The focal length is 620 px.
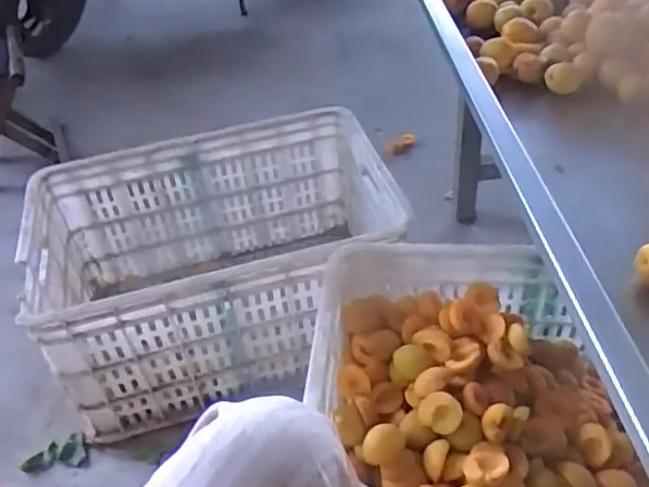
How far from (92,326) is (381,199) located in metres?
0.45

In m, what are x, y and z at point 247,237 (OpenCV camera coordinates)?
(-0.144, -0.011, 1.159)

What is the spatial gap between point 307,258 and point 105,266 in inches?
17.58

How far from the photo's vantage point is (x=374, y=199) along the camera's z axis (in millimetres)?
998

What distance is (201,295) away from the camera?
2.605ft

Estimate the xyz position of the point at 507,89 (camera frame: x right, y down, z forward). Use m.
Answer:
(0.236, -0.199, 0.803)

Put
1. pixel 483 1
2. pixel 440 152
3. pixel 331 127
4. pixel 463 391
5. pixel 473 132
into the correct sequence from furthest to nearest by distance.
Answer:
pixel 440 152 > pixel 473 132 > pixel 331 127 > pixel 483 1 > pixel 463 391

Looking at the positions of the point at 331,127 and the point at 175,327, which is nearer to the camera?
the point at 175,327

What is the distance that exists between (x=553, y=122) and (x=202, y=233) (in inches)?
24.71

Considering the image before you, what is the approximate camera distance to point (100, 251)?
104.7 cm

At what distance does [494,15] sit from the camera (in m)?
0.94

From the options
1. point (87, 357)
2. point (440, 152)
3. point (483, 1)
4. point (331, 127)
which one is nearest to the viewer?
point (87, 357)

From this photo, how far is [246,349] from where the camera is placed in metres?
0.90

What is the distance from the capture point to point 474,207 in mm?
1208

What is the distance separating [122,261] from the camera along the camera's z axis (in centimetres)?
108.3

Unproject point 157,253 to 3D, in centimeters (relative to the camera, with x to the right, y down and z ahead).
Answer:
(-30.1, 1.9, 111.6)

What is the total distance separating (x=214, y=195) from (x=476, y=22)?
517 mm

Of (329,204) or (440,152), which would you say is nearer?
(329,204)

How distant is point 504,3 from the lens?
3.076 ft

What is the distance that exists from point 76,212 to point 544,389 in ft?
2.43

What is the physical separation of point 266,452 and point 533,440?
42.7cm

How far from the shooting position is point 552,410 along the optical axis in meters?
0.72

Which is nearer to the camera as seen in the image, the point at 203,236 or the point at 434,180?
the point at 203,236
